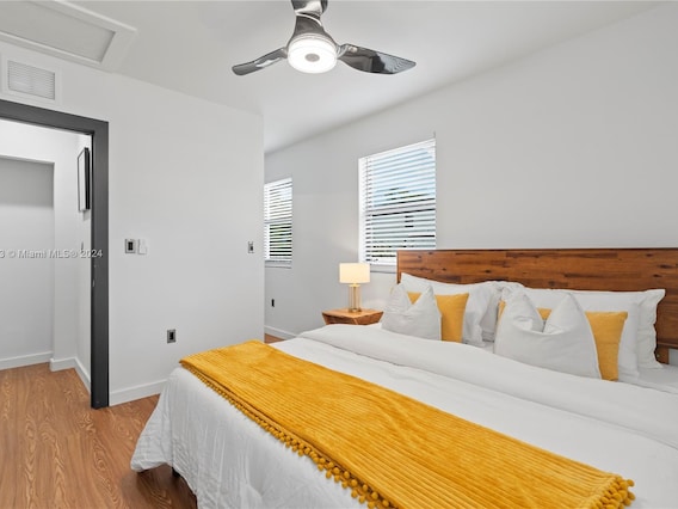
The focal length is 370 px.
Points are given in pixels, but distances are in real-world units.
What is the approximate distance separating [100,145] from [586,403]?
11.3 feet

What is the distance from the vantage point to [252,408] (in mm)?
1443

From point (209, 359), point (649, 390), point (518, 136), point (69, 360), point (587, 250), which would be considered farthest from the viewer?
point (69, 360)

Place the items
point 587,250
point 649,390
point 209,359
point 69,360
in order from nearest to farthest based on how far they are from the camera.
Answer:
point 649,390 < point 209,359 < point 587,250 < point 69,360

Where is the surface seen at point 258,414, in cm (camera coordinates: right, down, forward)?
(-30, 60, 139)

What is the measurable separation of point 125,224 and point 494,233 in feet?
9.65

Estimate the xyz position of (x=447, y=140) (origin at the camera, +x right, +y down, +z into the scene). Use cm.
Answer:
(93, -98, 321)

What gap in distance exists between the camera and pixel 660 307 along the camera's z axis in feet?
6.92

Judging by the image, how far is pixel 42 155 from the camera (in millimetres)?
3652

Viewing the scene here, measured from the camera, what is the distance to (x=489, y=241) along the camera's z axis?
294 centimetres

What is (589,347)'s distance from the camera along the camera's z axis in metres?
1.73

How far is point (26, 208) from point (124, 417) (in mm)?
2607

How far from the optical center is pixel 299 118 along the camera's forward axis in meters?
3.89

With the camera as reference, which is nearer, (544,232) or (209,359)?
(209,359)

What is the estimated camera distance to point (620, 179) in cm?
233

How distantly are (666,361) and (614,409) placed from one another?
1138 millimetres

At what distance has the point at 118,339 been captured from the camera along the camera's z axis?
9.65ft

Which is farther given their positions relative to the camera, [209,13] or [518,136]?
[518,136]

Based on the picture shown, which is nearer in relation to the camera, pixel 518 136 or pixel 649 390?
pixel 649 390

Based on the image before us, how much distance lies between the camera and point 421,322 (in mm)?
2366

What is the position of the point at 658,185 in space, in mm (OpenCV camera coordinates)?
(1858, -400, 2201)

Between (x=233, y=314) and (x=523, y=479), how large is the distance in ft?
10.1

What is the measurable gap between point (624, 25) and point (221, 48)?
2567 millimetres
